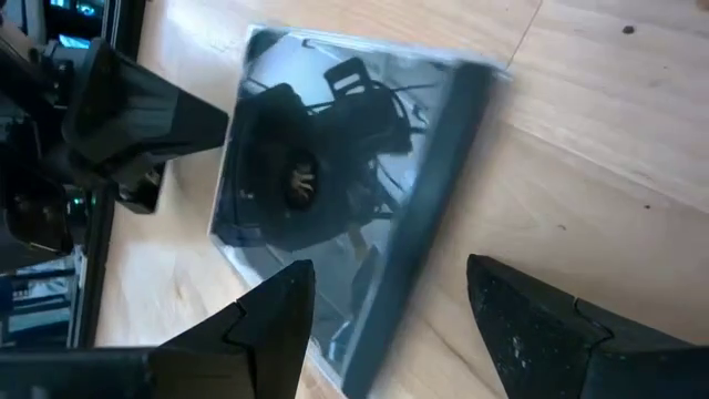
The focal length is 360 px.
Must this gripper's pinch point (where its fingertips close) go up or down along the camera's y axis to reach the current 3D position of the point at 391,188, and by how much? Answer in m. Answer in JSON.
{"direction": "up", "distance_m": 0.024}

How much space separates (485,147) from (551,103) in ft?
0.066

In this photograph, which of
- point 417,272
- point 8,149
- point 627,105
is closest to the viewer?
point 627,105

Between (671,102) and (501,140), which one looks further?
(501,140)

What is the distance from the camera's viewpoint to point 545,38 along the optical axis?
0.311 ft

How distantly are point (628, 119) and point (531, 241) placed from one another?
0.121 feet

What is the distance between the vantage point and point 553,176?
0.094 metres

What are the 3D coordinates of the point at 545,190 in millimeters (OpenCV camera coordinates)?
(50, -3, 95)

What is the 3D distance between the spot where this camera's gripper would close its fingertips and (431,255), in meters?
0.016

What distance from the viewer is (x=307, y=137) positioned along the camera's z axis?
14.4 centimetres

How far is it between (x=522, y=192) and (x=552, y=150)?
0.013 m

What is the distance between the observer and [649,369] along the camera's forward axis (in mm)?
48

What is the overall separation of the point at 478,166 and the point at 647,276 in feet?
0.157

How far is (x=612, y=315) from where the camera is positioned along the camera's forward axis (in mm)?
67

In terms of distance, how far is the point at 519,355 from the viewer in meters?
0.080

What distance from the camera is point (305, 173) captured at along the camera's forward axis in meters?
0.144

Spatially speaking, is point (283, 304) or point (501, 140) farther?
point (501, 140)

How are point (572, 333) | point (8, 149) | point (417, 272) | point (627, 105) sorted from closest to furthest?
point (572, 333) < point (627, 105) < point (417, 272) < point (8, 149)

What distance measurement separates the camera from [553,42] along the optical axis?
94 millimetres

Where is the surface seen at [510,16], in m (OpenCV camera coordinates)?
(0.044, -0.054, 0.102)

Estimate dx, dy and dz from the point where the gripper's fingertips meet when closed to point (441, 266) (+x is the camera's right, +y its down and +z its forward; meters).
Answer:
(0.016, 0.001, 0.003)

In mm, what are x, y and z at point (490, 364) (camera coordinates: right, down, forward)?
(39, 47, 105)

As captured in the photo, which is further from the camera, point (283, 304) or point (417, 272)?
point (417, 272)

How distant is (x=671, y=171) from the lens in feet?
0.256

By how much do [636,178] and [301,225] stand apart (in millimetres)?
108

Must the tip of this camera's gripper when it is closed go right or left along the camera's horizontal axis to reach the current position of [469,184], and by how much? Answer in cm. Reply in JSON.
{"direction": "right", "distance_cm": 2.3}
